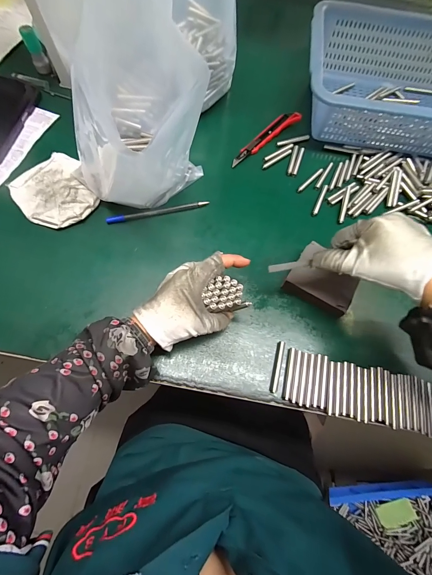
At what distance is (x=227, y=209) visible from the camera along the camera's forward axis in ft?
1.360

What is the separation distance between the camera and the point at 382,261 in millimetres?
257

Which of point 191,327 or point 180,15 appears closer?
point 191,327

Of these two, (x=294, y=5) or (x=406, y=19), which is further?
(x=294, y=5)

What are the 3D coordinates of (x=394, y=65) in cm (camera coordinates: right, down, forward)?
(31.9, -39.7, 51.2)

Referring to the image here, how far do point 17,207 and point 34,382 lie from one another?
0.869 ft

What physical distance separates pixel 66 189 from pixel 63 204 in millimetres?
30

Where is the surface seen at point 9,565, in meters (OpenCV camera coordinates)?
(-0.131, 0.176, 0.181)

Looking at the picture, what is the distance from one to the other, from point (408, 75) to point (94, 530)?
783 millimetres

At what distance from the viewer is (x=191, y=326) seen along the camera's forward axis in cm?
29.9

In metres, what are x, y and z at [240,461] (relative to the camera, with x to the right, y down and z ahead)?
(0.032, 0.227, 0.372)

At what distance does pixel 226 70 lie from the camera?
43.2 centimetres

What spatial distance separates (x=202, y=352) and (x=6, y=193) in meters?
0.351

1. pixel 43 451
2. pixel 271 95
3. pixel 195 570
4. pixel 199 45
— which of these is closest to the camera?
pixel 195 570

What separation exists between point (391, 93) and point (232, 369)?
582 millimetres

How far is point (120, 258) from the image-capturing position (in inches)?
14.84

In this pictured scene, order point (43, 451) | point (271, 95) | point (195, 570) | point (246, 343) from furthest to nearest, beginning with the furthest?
point (271, 95), point (246, 343), point (43, 451), point (195, 570)

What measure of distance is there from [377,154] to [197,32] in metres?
0.327

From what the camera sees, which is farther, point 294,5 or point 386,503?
point 386,503

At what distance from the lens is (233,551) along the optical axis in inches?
7.47

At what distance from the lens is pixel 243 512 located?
9.35 inches

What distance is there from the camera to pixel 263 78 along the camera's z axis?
0.816 meters

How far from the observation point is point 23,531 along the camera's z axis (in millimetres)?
211
